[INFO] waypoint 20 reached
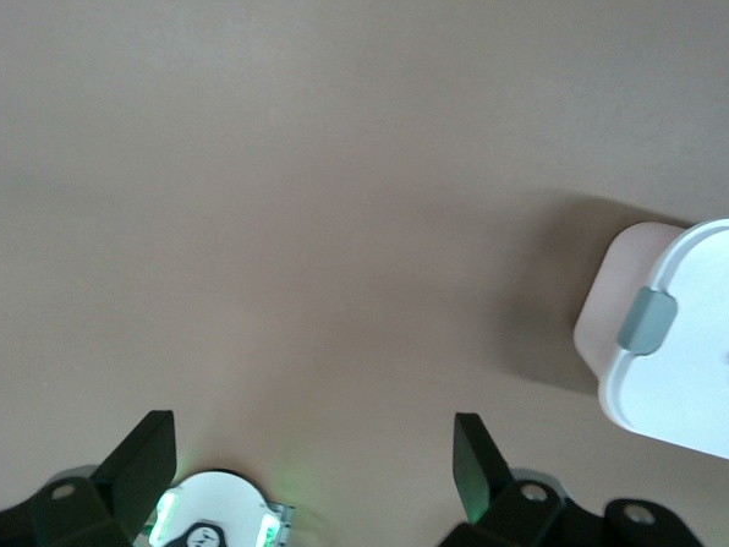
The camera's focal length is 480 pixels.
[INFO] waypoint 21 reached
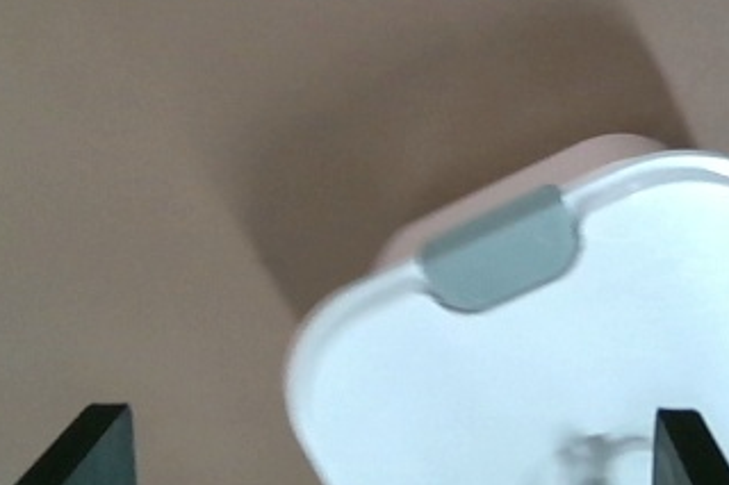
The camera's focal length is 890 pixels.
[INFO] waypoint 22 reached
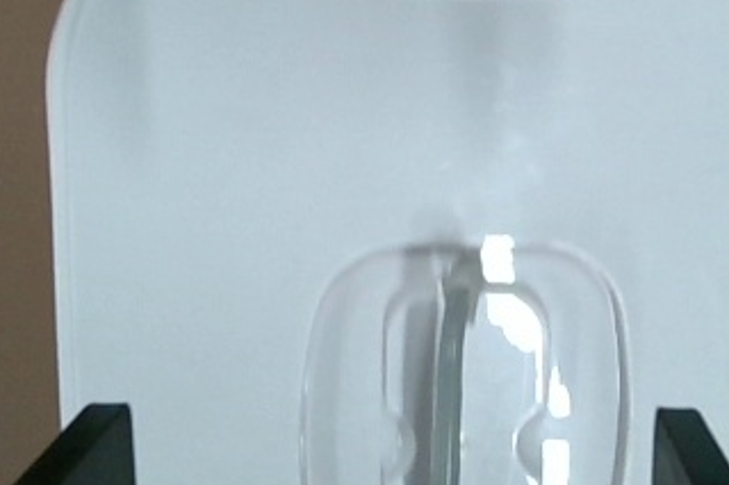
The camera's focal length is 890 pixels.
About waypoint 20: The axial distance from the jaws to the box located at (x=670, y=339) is 0.297 metres.
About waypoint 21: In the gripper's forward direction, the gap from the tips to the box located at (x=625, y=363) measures 0.199 metres.
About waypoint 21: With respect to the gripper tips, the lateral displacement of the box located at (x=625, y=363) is 0.083 metres right.
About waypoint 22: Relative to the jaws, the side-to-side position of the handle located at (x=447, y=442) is 0.010 metres right.
